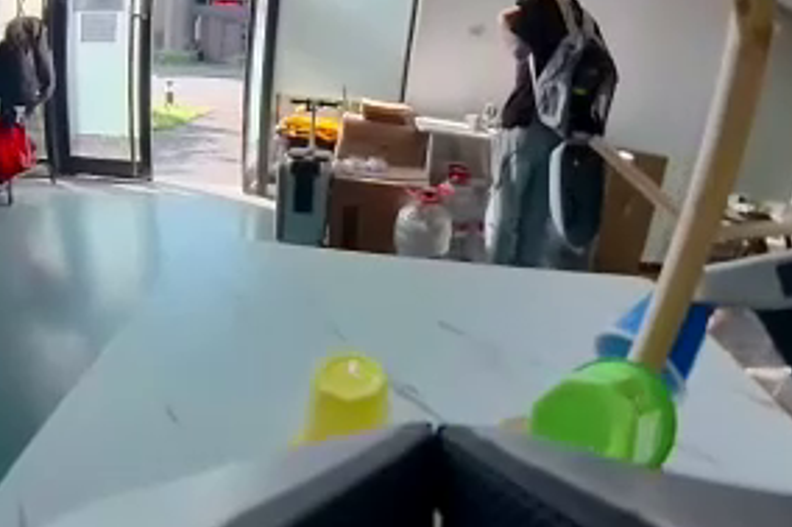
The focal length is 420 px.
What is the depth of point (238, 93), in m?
2.711
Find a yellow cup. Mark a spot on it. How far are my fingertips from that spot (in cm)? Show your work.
Where the fingertips would meet: pixel (458, 410), depth ~ 11.0 cm
Yellow cup: pixel (347, 391), depth ~ 24.9 cm
Ahead = object depth - fingertip depth = 24.9 - 11.0 = 13.9 cm
Right of the fingertips ~ -5.9 cm
Down from the fingertips ~ 5.6 cm
Distance = sqrt(ahead**2 + right**2 + down**2) = sqrt(13.9**2 + (-5.9)**2 + 5.6**2) = 16.1 cm
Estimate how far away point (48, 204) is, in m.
2.183
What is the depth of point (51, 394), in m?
1.075
